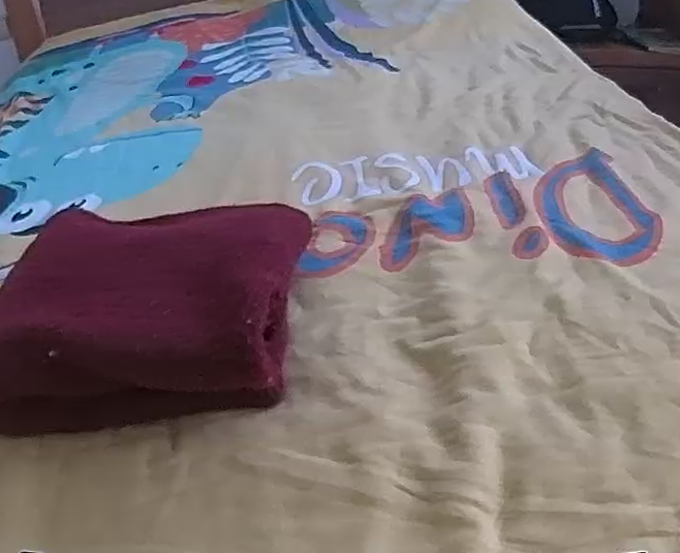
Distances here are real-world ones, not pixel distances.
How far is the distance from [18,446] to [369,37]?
124.0 centimetres

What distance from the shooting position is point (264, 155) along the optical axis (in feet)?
2.829

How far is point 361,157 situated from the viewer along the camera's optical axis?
0.816 metres

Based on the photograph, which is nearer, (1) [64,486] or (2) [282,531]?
(2) [282,531]

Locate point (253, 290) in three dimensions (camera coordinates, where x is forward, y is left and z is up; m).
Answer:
(0.432, 0.058, -0.009)

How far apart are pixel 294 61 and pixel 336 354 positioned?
103.1 centimetres

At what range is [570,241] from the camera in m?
0.582

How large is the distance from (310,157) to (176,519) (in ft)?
1.847

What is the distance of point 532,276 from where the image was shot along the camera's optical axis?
53.8 cm

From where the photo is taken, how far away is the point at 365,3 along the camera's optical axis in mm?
1587

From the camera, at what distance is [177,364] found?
1.345 feet

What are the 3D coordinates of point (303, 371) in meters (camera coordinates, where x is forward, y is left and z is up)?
(0.470, 0.027, -0.070)

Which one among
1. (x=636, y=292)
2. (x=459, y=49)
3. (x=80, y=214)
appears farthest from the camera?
(x=459, y=49)

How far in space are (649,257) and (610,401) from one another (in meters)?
0.205

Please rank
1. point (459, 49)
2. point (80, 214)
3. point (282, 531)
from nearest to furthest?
point (282, 531)
point (80, 214)
point (459, 49)

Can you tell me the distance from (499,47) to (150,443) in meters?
1.201

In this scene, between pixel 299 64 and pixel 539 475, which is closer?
pixel 539 475

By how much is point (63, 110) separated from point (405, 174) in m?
0.978

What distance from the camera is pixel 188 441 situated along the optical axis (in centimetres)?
42.2

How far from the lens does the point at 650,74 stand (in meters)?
1.689

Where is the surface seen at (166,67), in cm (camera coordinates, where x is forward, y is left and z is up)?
(145.2, 41.1, 51.2)

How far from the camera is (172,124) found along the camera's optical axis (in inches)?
42.60

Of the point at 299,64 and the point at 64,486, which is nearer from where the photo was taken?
the point at 64,486
